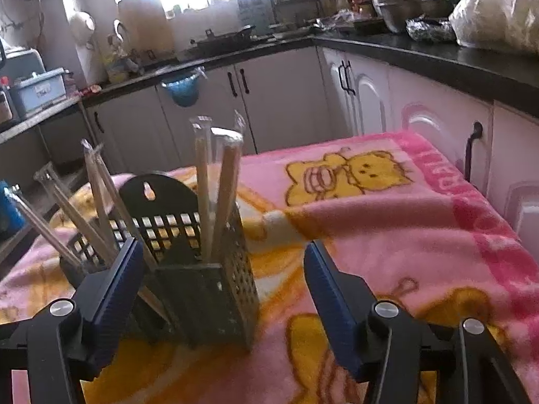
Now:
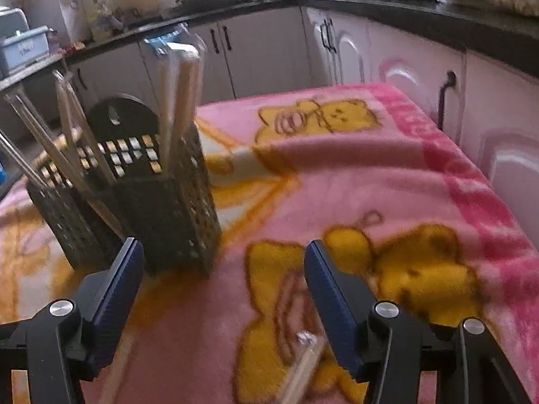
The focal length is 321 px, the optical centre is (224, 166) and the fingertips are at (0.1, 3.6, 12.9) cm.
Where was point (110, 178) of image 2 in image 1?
[147, 255]
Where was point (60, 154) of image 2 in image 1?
[92, 230]
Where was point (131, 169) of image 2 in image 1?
[171, 250]
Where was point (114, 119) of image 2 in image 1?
[149, 195]
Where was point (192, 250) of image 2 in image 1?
[235, 327]
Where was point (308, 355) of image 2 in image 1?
out of view
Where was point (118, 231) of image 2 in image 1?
[161, 312]
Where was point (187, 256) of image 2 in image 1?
[229, 334]
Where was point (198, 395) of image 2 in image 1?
out of view
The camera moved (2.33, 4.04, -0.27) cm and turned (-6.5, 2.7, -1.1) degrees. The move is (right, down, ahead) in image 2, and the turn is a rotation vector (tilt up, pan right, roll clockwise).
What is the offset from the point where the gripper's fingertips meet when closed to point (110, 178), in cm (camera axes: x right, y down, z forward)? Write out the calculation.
Same point in image 1: (147, 255)
Lens distortion: too large to triangulate
Depth: about 31.3 cm
Right of the camera: about -11.7 cm
Down from the camera: about 1.2 cm
From the fingertips = (right, down, depth) - fingertips = (-11.7, 1.2, 31.3) - (0.1, 3.6, 12.9) = (-11.8, -2.4, 18.4) cm
Would closing now pinch that exact spot? no
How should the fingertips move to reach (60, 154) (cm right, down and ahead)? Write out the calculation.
Same point in image 1: (92, 230)
Lens distortion: too large to triangulate
Depth: about 26.8 cm
Right of the camera: about -15.1 cm
Down from the camera: about -1.2 cm
From the fingertips = (right, down, depth) - fingertips = (-15.1, -1.2, 26.8) - (0.1, 3.6, 12.9) = (-15.2, -4.8, 13.9) cm
Would closing now pinch that exact spot? no
